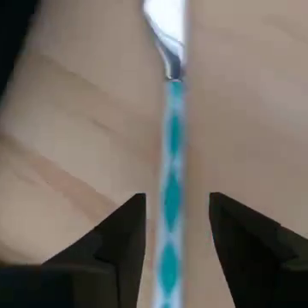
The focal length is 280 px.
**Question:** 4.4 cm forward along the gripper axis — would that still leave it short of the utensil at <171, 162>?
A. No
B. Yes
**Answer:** A

